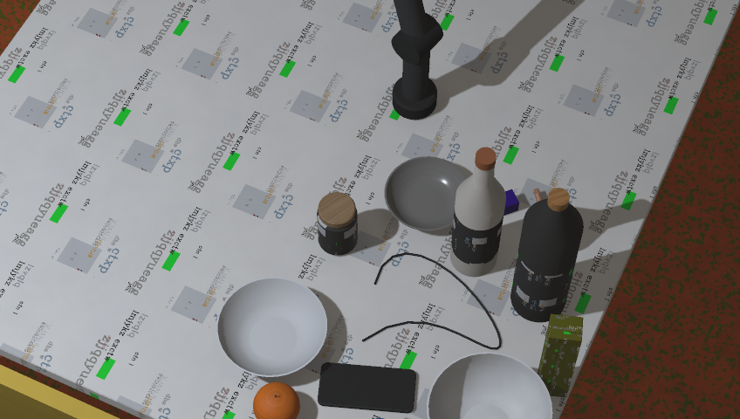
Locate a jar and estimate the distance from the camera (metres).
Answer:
(337, 223), 2.411 metres

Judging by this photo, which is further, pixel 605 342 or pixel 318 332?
pixel 605 342

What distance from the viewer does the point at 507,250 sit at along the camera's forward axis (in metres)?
2.50

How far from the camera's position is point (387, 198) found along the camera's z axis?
252.1 cm

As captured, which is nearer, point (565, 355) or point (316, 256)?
point (565, 355)

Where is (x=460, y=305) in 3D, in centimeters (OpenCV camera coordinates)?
(14.3, 15.1, 245.4)

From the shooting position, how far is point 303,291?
95.31 inches

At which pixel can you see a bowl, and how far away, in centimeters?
[271, 326], 242.9 centimeters

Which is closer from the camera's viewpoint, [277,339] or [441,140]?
[277,339]

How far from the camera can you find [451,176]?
2554 mm

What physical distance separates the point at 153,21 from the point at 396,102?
1.544 feet

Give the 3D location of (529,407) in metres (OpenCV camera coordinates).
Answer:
(0.240, 0.298, 2.341)

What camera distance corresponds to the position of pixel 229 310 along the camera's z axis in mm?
2412

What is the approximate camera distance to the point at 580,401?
306.4cm

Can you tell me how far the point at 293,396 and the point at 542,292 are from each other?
407 millimetres

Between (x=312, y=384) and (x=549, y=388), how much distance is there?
0.36 meters

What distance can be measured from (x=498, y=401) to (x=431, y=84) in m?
0.58

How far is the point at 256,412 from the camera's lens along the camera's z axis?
2310 millimetres

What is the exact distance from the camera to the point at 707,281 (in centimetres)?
320.0
